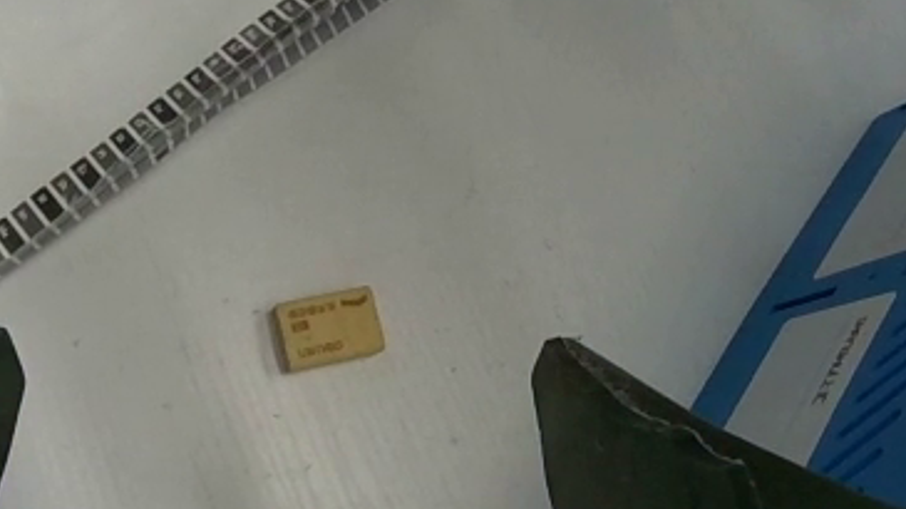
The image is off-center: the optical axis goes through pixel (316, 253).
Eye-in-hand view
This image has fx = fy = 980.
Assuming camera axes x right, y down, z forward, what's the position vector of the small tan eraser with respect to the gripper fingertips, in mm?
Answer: (10, 9, 163)
